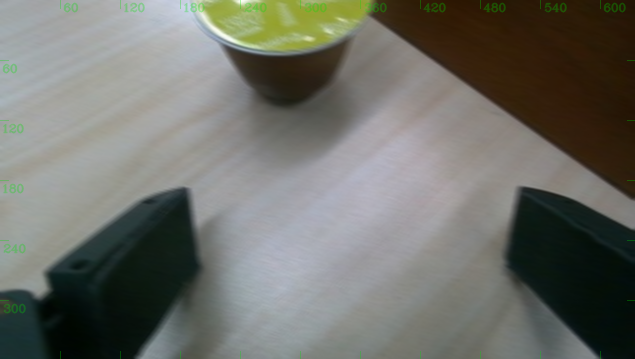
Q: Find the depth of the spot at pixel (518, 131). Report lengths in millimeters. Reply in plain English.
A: The depth is 119 millimetres.
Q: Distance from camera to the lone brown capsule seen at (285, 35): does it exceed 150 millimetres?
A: Nope
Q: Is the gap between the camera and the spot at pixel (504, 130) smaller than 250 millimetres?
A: Yep
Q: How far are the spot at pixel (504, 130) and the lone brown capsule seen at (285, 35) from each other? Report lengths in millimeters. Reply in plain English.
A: Around 85 millimetres, point to point.
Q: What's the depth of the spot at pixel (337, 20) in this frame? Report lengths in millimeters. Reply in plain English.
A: 92 millimetres.
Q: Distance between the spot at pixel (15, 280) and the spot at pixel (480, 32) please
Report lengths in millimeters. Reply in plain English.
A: Close to 165 millimetres.
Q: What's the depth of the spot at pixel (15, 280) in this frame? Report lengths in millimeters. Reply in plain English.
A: Roughly 96 millimetres.
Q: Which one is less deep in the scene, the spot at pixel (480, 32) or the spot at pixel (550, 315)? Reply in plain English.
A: That would be the spot at pixel (550, 315).
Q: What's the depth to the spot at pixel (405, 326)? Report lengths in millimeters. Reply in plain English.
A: That's 91 millimetres.
